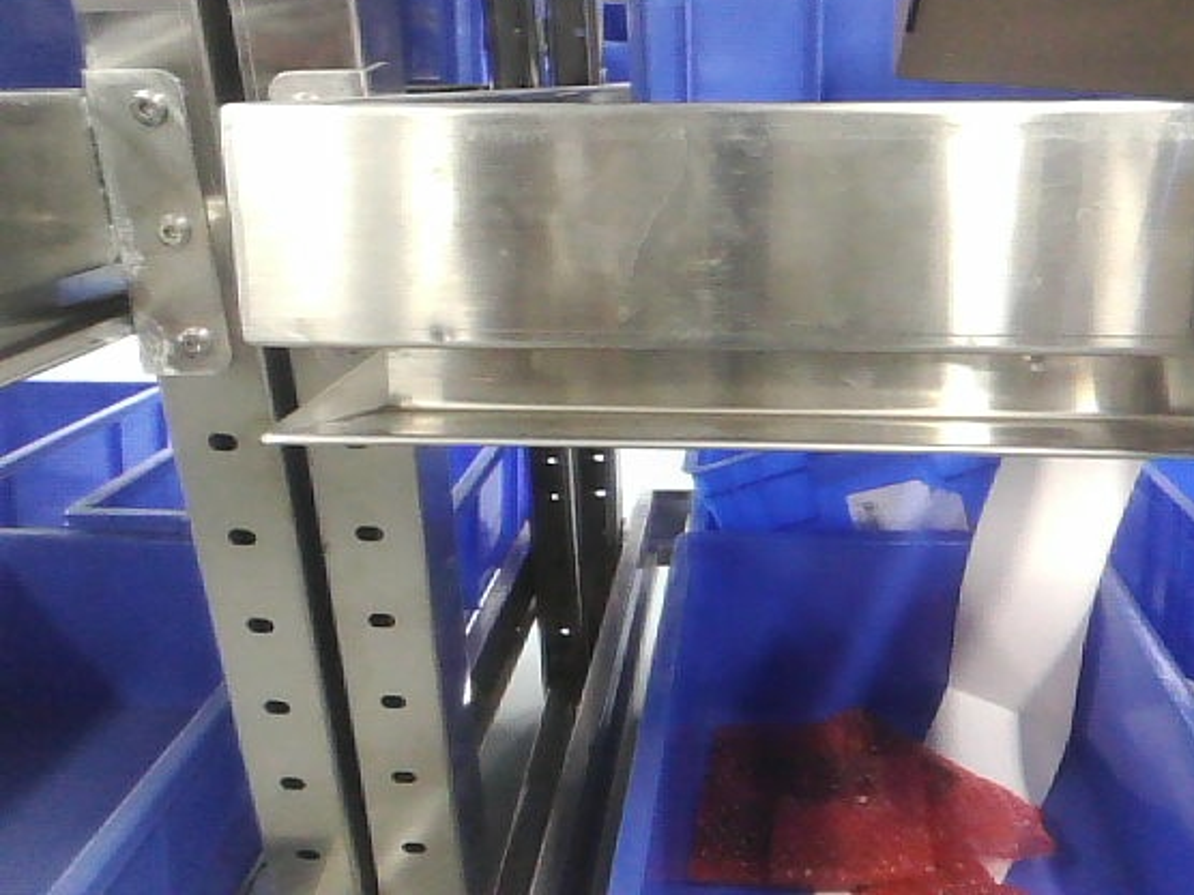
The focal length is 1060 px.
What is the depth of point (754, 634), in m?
0.936
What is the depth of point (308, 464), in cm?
48.6
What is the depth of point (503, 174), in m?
0.295
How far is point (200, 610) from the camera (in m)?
0.956
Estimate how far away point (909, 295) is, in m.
0.295
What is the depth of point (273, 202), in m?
0.300
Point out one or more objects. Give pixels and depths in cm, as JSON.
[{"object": "brown cardboard box", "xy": [1098, 3], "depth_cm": 37.9}, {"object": "steel mounting bracket", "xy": [149, 159], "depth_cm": 42.2}, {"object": "stainless steel shelf tray", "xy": [1016, 277], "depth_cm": 29.3}, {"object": "perforated steel shelf upright", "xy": [327, 659], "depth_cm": 51.6}]
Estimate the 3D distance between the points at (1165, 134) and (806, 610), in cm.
69.3
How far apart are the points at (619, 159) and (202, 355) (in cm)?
25.4
